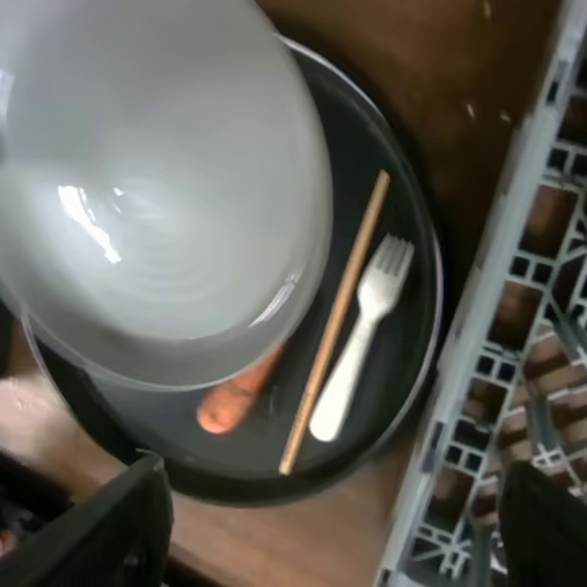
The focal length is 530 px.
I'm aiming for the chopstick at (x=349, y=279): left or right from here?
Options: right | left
right
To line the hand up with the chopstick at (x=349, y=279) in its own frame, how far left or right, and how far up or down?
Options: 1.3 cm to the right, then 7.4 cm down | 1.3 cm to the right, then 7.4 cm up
1.3 cm to the right, then 7.4 cm down
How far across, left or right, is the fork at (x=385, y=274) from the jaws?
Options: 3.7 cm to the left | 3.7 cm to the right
3.7 cm to the right
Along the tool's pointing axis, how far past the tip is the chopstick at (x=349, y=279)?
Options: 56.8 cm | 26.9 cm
26.9 cm
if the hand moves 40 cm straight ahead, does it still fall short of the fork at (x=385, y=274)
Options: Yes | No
No
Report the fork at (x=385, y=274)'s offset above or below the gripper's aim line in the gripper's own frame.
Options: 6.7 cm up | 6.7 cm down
6.7 cm down
